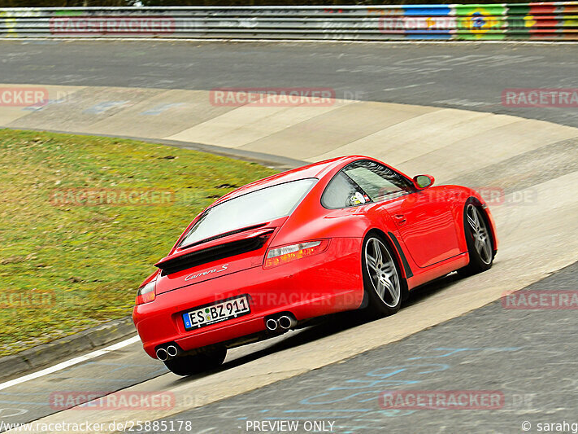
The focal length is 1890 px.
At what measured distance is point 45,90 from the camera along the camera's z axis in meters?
52.1

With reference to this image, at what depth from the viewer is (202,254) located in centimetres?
1407

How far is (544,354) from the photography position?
10897 mm

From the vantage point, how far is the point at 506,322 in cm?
1265

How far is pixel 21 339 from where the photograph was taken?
17783 millimetres

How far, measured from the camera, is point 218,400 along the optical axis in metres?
11.4

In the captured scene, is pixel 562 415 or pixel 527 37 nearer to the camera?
pixel 562 415

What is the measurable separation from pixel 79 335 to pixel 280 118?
2406 centimetres

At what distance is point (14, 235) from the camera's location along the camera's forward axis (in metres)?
26.6

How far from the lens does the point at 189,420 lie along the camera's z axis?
10.7 metres

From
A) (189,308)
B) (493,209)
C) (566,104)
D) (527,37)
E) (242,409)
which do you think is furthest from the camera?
(527,37)

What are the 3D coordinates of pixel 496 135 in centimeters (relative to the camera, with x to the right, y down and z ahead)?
(362, -142, 3294)

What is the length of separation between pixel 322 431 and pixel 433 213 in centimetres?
752

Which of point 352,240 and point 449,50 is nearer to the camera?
point 352,240

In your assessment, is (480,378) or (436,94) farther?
(436,94)

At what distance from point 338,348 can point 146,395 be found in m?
1.46

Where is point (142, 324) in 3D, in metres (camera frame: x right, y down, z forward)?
(-1.09, 0.80, 14.13)

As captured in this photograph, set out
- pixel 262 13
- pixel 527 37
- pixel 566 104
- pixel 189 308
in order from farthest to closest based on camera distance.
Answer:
pixel 262 13 → pixel 527 37 → pixel 566 104 → pixel 189 308

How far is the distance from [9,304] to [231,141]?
18930mm

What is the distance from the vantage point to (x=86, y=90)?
51191mm

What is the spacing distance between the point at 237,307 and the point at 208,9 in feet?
160

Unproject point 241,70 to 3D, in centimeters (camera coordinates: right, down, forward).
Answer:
(-128, -396, 5113)

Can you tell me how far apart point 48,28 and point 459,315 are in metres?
57.8
